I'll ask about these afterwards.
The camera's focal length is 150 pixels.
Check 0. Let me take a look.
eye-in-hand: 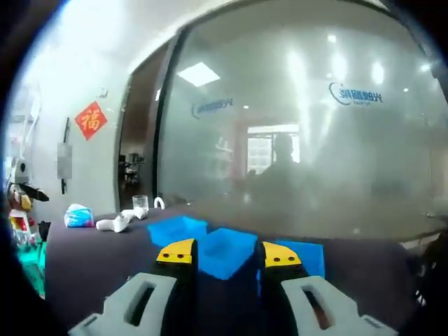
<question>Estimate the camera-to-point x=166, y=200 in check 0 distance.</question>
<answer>~0.830 meters.</answer>
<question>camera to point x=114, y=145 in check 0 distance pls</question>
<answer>~1.267 meters.</answer>
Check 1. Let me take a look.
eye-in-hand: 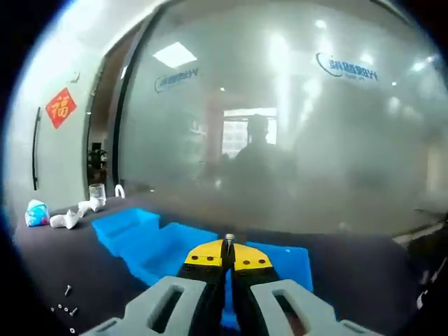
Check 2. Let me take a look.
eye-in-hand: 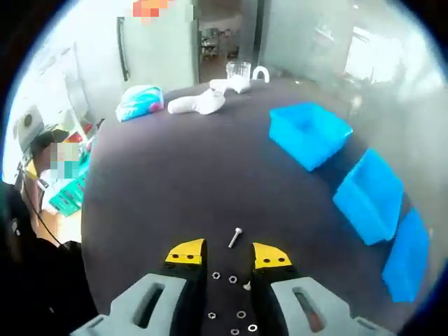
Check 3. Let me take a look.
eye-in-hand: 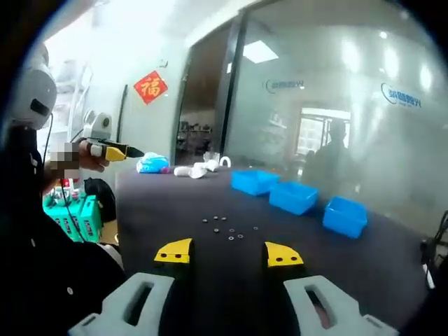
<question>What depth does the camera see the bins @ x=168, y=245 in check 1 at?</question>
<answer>~0.276 meters.</answer>
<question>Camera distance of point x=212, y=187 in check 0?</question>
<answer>~0.655 meters.</answer>
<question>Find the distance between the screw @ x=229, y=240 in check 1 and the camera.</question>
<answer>~0.115 meters.</answer>
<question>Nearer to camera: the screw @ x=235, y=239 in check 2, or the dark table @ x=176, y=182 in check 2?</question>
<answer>The screw.</answer>
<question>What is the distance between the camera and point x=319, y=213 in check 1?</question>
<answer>~0.365 meters.</answer>
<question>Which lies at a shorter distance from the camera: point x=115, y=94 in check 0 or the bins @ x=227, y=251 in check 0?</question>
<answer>The bins @ x=227, y=251 in check 0.</answer>
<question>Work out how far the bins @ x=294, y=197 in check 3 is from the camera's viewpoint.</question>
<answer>~0.368 meters.</answer>
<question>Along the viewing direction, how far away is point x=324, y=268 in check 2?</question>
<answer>~0.127 meters.</answer>
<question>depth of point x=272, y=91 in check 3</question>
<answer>~0.731 meters.</answer>
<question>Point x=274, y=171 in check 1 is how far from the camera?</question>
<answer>~0.398 meters.</answer>
